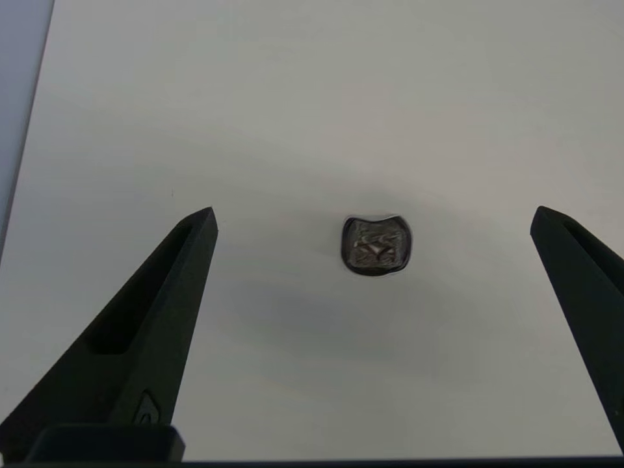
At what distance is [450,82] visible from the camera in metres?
0.198

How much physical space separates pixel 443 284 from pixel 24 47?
0.239 m

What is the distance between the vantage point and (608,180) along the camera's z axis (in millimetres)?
189

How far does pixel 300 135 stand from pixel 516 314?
5.47 inches

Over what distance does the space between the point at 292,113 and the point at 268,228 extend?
0.058m

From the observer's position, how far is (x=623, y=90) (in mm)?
186

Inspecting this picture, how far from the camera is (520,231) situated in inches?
7.72

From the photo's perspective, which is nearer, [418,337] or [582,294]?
[582,294]

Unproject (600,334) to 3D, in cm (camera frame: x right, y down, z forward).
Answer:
(6.2, 2.2, 8.4)

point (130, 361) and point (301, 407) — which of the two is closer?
point (130, 361)

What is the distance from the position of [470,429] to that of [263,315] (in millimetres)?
120

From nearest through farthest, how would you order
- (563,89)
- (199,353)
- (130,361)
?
(130,361)
(563,89)
(199,353)

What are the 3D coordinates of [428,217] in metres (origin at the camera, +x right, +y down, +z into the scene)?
(0.058, -0.008, 0.202)

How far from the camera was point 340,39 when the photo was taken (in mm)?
204

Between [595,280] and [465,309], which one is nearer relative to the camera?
[595,280]

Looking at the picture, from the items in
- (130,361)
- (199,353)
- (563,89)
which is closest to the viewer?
(130,361)

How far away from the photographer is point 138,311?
8.8cm

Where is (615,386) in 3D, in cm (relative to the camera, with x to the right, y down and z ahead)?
(6.2, 3.1, 7.9)

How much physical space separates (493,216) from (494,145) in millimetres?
34

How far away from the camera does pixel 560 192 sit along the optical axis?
192 millimetres

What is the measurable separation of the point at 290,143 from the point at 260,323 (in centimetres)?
9.2

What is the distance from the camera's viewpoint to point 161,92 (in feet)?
0.718

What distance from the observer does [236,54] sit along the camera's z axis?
212 mm
